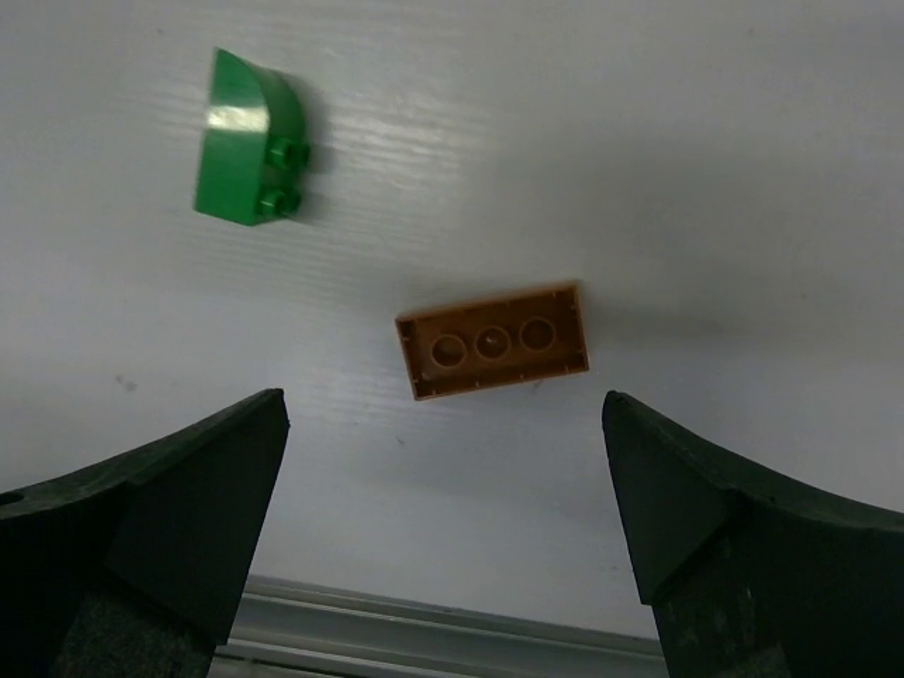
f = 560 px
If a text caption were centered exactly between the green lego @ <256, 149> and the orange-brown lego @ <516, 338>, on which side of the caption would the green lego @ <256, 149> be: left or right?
Left.

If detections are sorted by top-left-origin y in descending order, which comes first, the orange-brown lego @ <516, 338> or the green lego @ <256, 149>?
The orange-brown lego.

